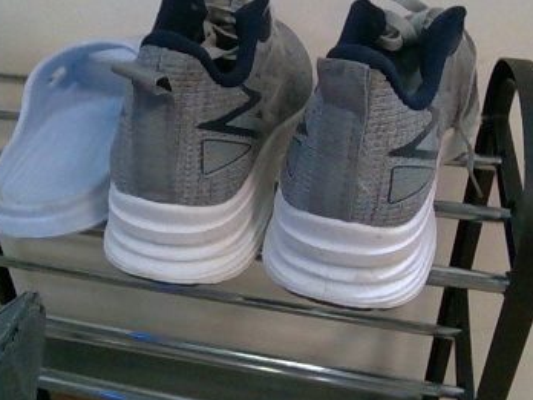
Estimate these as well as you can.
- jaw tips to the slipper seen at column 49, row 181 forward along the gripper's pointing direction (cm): 22.7
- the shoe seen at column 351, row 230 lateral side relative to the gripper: right
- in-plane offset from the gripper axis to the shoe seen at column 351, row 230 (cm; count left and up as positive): -3.7, -8.6
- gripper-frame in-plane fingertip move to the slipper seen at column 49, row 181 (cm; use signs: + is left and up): 12.3, -10.9
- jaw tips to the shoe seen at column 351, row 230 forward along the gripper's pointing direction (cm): 14.7
